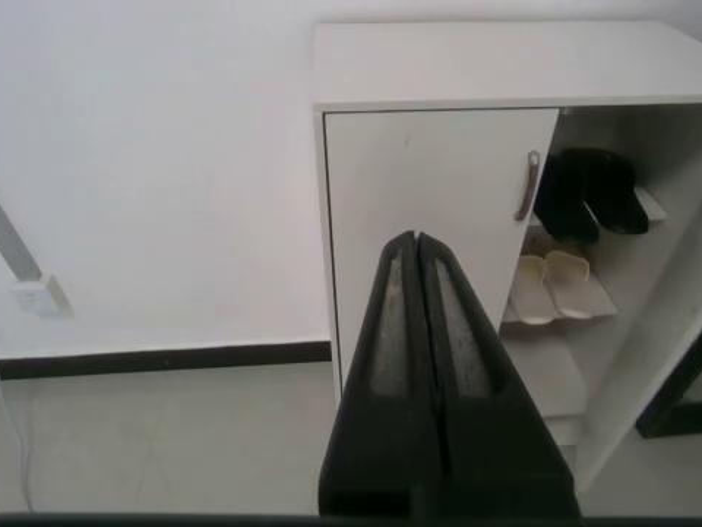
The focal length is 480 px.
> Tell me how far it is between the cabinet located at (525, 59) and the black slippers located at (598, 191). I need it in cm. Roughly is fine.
Straight line: 26 cm.
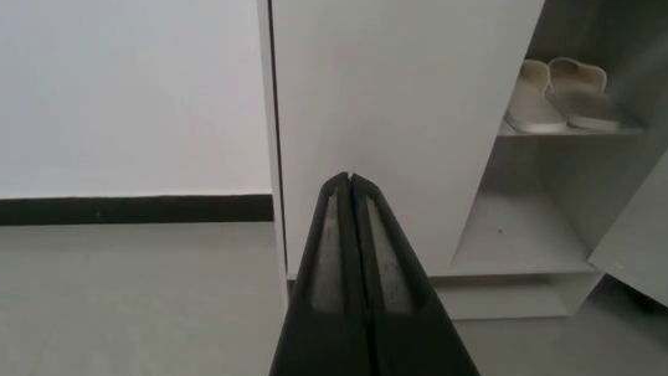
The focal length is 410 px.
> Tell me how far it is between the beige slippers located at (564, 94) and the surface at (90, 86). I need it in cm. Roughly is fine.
Straight line: 75 cm.
